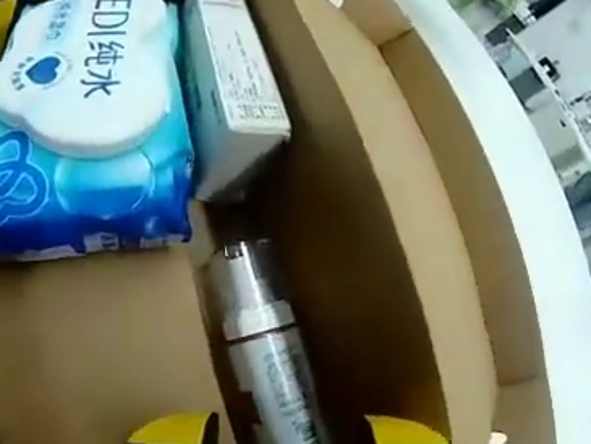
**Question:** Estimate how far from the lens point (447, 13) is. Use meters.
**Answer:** 0.740 m

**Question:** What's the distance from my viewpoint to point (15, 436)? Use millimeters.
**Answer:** 82 mm

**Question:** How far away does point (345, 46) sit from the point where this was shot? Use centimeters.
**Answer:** 16.0 cm

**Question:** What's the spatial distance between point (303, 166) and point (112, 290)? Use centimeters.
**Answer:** 9.6 cm

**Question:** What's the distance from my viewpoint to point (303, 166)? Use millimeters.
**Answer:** 130 mm

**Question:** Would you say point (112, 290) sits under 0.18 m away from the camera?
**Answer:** yes

